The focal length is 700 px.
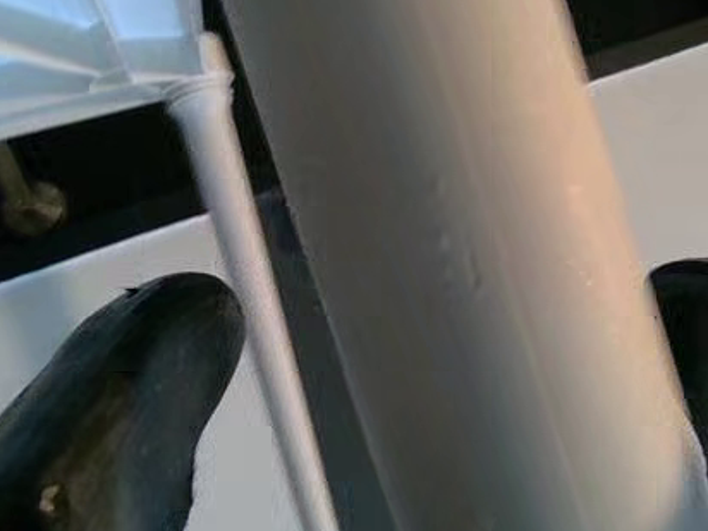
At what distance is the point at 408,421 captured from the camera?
6.9 cm

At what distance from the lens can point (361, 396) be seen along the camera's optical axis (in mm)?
74

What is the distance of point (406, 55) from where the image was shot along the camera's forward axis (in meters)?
0.062

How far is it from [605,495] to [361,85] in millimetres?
45

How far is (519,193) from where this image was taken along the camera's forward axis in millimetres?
64

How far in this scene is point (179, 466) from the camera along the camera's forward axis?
0.083 metres

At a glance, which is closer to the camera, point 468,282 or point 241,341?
point 468,282

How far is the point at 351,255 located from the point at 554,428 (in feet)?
0.084

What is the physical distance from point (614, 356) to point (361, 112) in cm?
3.5

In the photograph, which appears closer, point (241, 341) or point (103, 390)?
point (103, 390)

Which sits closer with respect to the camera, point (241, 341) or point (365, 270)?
point (365, 270)

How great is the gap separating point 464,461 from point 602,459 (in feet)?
0.043

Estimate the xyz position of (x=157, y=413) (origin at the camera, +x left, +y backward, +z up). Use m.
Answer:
(0.021, -0.075, -0.016)

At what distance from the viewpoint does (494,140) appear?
6.4cm

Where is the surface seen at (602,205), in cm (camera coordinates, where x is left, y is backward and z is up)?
(-2.6, -7.1, 0.6)

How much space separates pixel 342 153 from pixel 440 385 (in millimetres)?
24

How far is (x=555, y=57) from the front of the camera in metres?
0.070

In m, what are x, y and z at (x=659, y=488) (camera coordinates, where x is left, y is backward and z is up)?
(-0.031, -0.070, -0.023)

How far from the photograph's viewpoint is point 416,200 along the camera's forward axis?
64 mm

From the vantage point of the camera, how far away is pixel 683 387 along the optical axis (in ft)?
0.270
